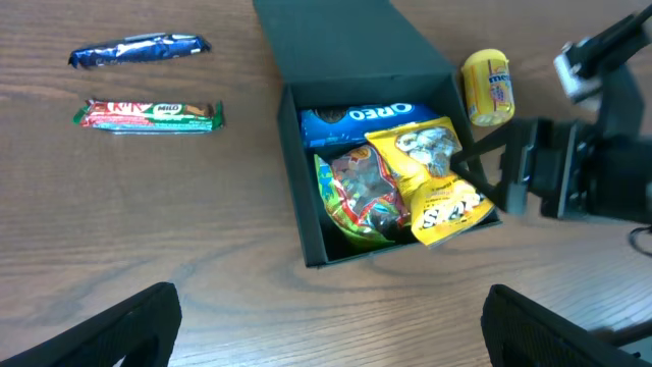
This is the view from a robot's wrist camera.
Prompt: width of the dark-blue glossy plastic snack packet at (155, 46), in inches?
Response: ~1.0 in

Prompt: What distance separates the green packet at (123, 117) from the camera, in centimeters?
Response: ~33.2 cm

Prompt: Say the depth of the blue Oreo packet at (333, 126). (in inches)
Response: ~14.3 in

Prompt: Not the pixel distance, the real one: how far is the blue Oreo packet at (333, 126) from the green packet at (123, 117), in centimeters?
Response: ~21.5 cm

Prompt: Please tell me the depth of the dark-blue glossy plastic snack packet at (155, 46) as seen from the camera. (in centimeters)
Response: ~36.0 cm

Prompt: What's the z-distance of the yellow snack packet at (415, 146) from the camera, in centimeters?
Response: ~36.6 cm

